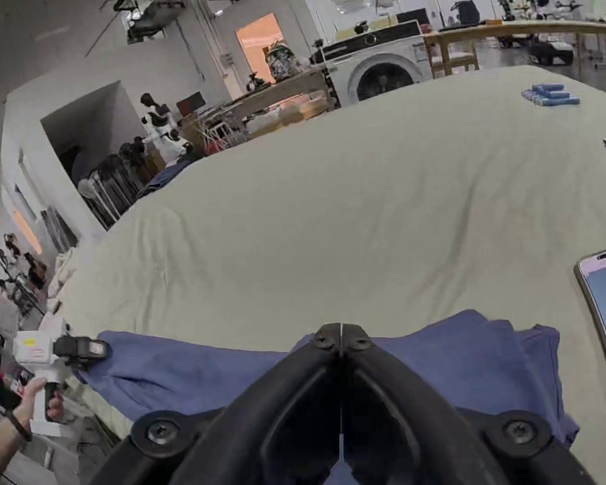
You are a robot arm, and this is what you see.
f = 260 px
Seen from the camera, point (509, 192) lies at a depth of 10.5 inches.
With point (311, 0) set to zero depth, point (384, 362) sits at -174.9 inches.
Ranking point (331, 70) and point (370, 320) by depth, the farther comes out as point (331, 70).
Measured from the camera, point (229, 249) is 18.9 inches away.
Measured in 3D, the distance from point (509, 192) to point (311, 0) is 287.5 inches.
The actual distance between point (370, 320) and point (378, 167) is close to 12.4 inches.
